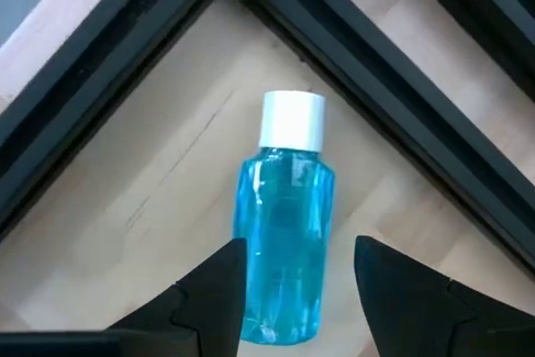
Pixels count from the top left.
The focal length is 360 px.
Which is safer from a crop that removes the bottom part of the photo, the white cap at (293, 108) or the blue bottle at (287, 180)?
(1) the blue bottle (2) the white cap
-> 2
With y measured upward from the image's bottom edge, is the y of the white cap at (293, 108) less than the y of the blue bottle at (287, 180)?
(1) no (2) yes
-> 1
